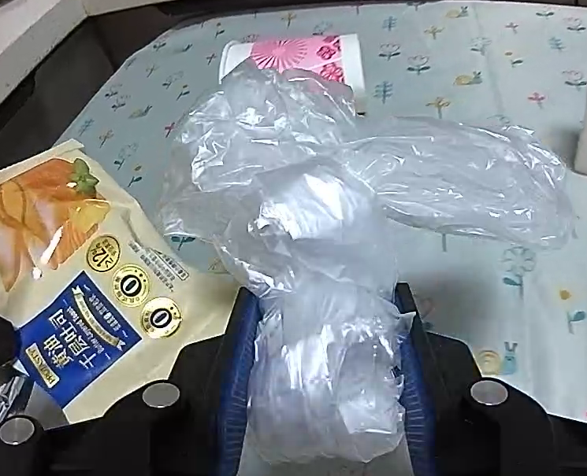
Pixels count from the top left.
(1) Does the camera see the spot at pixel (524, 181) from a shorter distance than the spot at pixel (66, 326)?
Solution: Yes.
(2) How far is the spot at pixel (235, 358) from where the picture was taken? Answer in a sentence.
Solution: The z-distance from the camera to the spot at pixel (235, 358) is 95 mm.
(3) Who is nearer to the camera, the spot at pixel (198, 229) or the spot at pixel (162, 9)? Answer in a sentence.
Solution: Of the spot at pixel (198, 229) and the spot at pixel (162, 9), the shallower in depth is the spot at pixel (198, 229).
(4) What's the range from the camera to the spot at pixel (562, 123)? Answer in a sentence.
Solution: From where the picture was taken, the spot at pixel (562, 123) is about 245 mm away.
